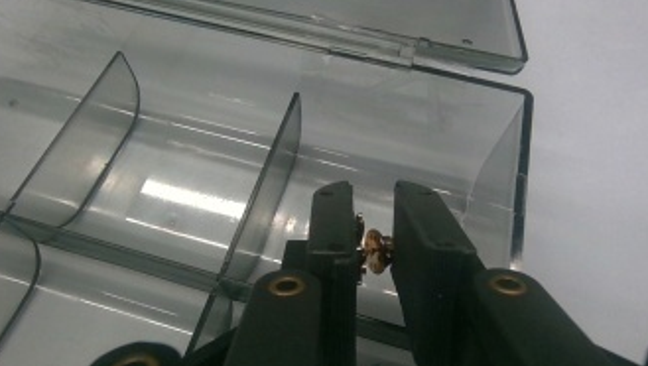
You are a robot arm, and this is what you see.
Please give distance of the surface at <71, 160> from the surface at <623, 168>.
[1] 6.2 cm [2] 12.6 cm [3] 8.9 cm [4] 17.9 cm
[4]

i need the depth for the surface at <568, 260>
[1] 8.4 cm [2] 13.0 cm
[2]

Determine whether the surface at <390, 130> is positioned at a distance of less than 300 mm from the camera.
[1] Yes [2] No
[1]

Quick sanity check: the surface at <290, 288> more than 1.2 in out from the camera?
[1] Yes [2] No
[1]

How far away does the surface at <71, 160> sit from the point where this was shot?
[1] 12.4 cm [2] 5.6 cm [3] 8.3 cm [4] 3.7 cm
[1]

